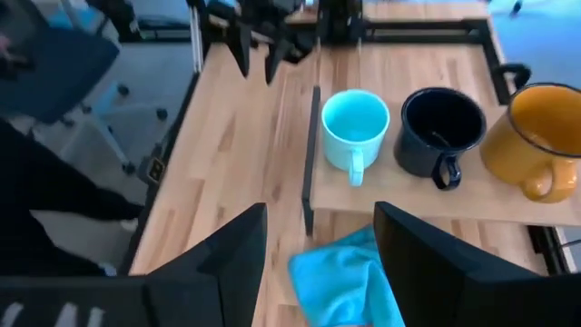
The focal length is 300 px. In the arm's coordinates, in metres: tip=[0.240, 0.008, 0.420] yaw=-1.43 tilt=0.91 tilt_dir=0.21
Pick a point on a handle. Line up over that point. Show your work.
Handle: at (445, 159)
Where the gripper would land: (323, 311)
Error right in the image ≈ 0.157 m
Error up in the image ≈ 0.154 m
Image right, in the arm's axes = (cos(yaw), sin(yaw)) = (cos(-1.43), sin(-1.43)) = (0.140, -0.990)
Image up, in the arm's axes = (-sin(yaw), cos(yaw)) = (0.990, 0.140)
Move = error right × image right + error up × image up = 0.157 × (0.140, -0.990) + 0.154 × (0.990, 0.140) = (0.174, -0.134) m
Goal = tip + move = (0.240, 0.008) + (0.174, -0.134) = (0.414, -0.126) m
Length of the move = √(0.174² + (-0.134)²) = 0.220 m
Already lined up (within 0.02 m)? 0.220 ≥ 0.02, so no
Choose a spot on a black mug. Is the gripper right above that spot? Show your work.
Black mug: at (442, 131)
Where the gripper would land: (323, 311)
Error right in the image ≈ 0.178 m
Error up in the image ≈ 0.218 m
Image right, in the arm's axes = (cos(yaw), sin(yaw)) = (cos(-1.43), sin(-1.43)) = (0.140, -0.990)
Image up, in the arm's axes = (-sin(yaw), cos(yaw)) = (0.990, 0.140)
Move = error right × image right + error up × image up = 0.178 × (0.140, -0.990) + 0.218 × (0.990, 0.140) = (0.241, -0.146) m
Goal = tip + move = (0.240, 0.008) + (0.241, -0.146) = (0.481, -0.138) m
Length of the move = √(0.241² + (-0.146)²) = 0.282 m
Lined up (within 0.02 m)? 0.282 ≥ 0.02, so no
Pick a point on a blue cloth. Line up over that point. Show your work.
Blue cloth: at (338, 273)
Where the gripper would land: (323, 311)
Error right in the image ≈ 0.025 m
Error up in the image ≈ 0.056 m
Image right, in the arm's axes = (cos(yaw), sin(yaw)) = (cos(-1.43), sin(-1.43)) = (0.140, -0.990)
Image up, in the arm's axes = (-sin(yaw), cos(yaw)) = (0.990, 0.140)
Move = error right × image right + error up × image up = 0.025 × (0.140, -0.990) + 0.056 × (0.990, 0.140) = (0.059, -0.017) m
Goal = tip + move = (0.240, 0.008) + (0.059, -0.017) = (0.299, -0.009) m
Length of the move = √(0.059² + (-0.017)²) = 0.061 m
Already lined up (within 0.02 m)? 0.061 ≥ 0.02, so no
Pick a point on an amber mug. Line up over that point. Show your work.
Amber mug: at (531, 143)
Where the gripper would land: (323, 311)
Error right in the image ≈ 0.247 m
Error up in the image ≈ 0.156 m
Image right, in the arm's axes = (cos(yaw), sin(yaw)) = (cos(-1.43), sin(-1.43)) = (0.140, -0.990)
Image up, in the arm's axes = (-sin(yaw), cos(yaw)) = (0.990, 0.140)
Move = error right × image right + error up × image up = 0.247 × (0.140, -0.990) + 0.156 × (0.990, 0.140) = (0.189, -0.223) m
Goal = tip + move = (0.240, 0.008) + (0.189, -0.223) = (0.429, -0.215) m
Length of the move = √(0.189² + (-0.223)²) = 0.292 m
Already lined up (within 0.02 m)? 0.292 ≥ 0.02, so no
